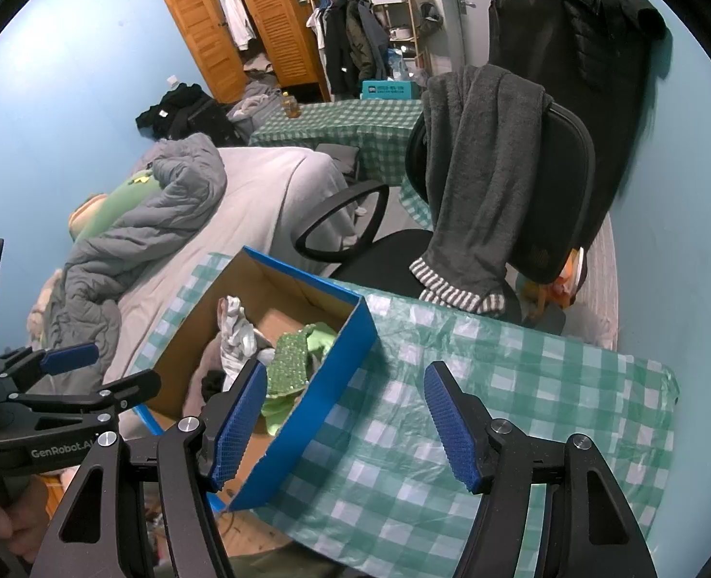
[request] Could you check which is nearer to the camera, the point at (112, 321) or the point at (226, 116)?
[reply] the point at (112, 321)
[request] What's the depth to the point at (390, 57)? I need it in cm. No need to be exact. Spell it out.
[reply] one hundred fifty-four centimetres
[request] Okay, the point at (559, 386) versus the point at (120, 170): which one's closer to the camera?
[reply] the point at (559, 386)
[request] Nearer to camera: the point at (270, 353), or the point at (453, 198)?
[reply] the point at (270, 353)
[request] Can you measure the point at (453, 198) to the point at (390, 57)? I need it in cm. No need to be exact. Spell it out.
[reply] one hundred sixty-one centimetres
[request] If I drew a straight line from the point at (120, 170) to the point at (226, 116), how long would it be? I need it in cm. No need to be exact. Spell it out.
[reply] eighty-six centimetres
